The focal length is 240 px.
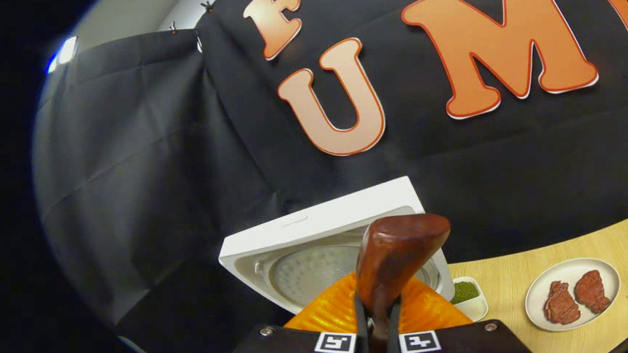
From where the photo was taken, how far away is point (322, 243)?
0.671 ft

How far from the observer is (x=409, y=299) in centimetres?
9.7

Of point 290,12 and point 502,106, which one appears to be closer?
point 502,106

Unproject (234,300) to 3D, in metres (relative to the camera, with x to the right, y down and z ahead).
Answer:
(-0.333, 0.520, 0.732)

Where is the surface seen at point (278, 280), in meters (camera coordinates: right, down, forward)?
(-0.050, 0.140, 0.257)

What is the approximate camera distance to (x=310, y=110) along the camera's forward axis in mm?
600

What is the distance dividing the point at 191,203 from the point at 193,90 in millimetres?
469

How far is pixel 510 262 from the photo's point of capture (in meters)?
0.369

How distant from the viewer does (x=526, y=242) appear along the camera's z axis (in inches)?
15.61

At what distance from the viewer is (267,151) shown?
31.21 inches

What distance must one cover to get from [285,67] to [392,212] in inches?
22.91

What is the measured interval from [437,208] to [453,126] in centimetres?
24.5

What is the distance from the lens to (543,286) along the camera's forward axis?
0.236 metres

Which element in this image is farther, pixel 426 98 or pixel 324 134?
pixel 324 134

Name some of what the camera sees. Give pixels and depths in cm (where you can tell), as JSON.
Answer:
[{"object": "wooden table", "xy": [504, 280], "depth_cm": 33.9}, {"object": "lid", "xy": [321, 243], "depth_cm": 20.6}, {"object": "white plate", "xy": [595, 302]}]

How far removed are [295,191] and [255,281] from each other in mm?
573

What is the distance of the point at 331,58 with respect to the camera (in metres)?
0.488

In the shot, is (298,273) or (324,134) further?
(324,134)
